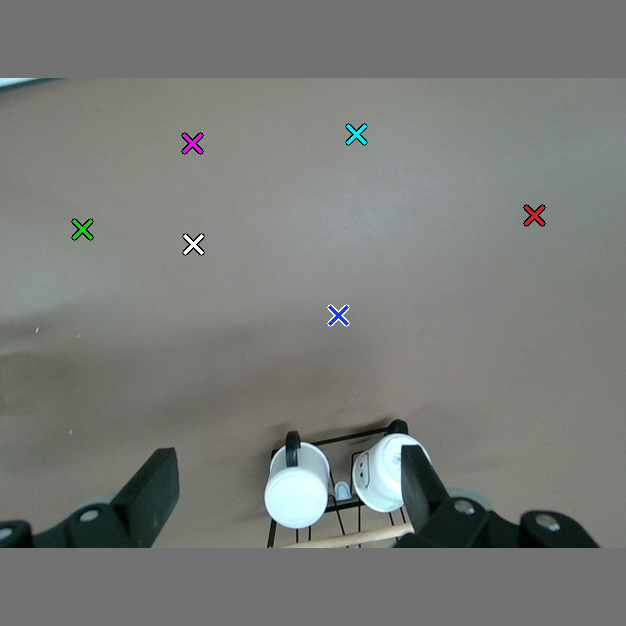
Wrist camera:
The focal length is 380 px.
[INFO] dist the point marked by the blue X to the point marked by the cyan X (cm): 28.5
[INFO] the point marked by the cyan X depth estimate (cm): 58.3
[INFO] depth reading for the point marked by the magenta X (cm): 58.5
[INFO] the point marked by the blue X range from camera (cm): 62.7
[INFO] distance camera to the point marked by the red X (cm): 60.2
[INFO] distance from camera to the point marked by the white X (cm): 60.9
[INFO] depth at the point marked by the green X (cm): 60.4
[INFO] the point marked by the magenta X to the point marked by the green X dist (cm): 22.5
